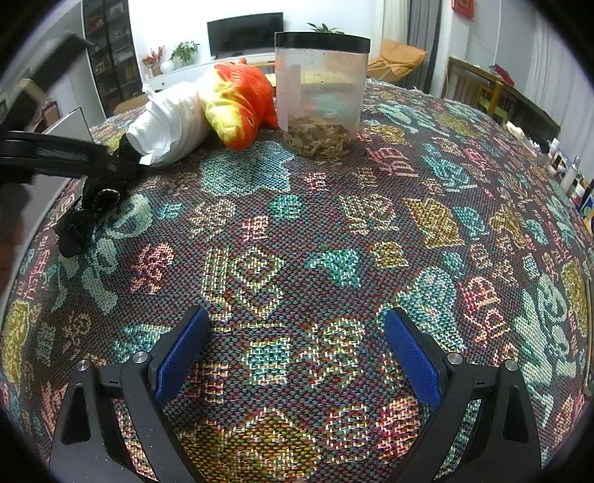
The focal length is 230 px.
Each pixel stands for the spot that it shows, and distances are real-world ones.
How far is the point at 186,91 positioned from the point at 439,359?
262 millimetres

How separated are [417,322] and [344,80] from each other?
0.187 metres

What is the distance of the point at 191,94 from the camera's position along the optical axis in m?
0.160

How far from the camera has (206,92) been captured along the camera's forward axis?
0.523 feet

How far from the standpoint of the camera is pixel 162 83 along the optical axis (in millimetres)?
1955

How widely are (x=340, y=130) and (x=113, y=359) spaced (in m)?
0.253

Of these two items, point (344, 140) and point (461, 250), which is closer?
point (461, 250)

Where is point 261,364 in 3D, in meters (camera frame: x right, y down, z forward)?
(-0.016, 0.057, 0.100)

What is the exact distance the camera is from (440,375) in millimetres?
57

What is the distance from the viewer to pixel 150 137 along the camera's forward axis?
0.571ft

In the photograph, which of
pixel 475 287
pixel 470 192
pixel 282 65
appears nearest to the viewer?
pixel 475 287

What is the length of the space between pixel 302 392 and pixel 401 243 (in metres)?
0.110

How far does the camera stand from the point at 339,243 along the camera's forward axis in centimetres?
14.3

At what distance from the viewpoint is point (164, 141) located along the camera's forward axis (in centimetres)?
17.4

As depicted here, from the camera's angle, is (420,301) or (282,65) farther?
(282,65)

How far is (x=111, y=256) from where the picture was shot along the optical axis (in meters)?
0.141

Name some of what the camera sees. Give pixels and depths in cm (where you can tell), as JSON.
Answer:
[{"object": "black toy", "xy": [85, 216]}, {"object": "clear plastic jar", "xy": [321, 96]}, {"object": "tablecloth", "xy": [334, 230], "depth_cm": 15.0}]

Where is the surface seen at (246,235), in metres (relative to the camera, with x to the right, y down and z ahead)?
(-0.031, -0.007, 0.149)
